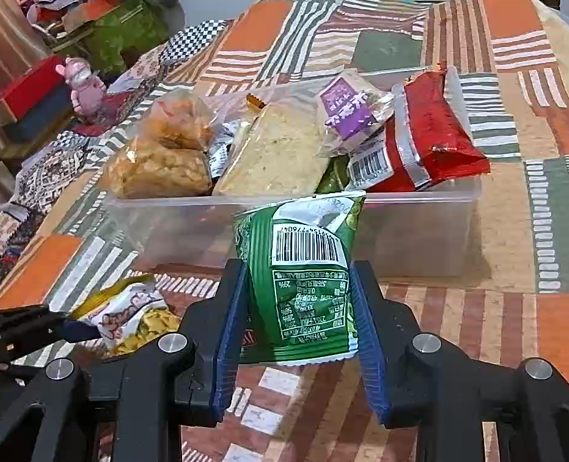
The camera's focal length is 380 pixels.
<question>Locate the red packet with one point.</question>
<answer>428,137</answer>
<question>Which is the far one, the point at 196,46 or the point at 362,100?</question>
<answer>Out of the point at 196,46 and the point at 362,100, the one further from the camera is the point at 196,46.</answer>
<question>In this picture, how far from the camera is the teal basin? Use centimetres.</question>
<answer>I don't see any teal basin in this image.</answer>
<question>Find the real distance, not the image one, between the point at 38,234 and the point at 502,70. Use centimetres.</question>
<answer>Measured in 3D, the distance from the point at 38,234 to the point at 502,70 is 71.7 cm.</answer>
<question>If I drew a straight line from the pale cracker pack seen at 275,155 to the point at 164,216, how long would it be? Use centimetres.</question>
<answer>A string stretched from the pale cracker pack seen at 275,155 to the point at 164,216 would measure 8.6 cm.</answer>
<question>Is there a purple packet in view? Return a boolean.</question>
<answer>true</answer>
